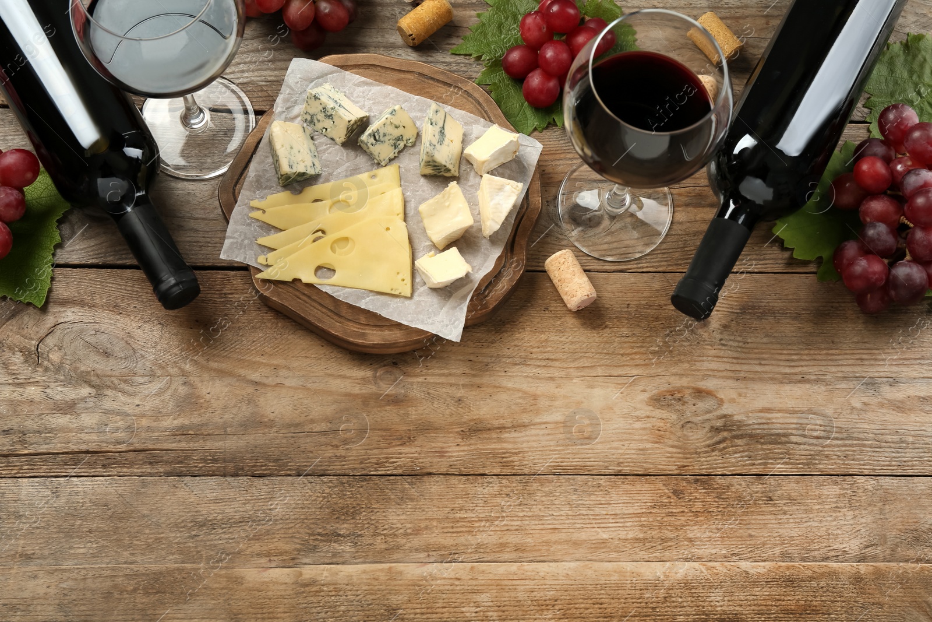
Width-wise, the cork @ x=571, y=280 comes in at 22 mm.
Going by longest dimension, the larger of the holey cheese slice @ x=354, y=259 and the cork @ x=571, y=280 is the holey cheese slice.
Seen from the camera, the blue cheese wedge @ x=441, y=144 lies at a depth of 622 mm.
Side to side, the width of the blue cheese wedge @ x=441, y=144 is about 29 mm.
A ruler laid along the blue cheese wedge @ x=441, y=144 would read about 51 mm.
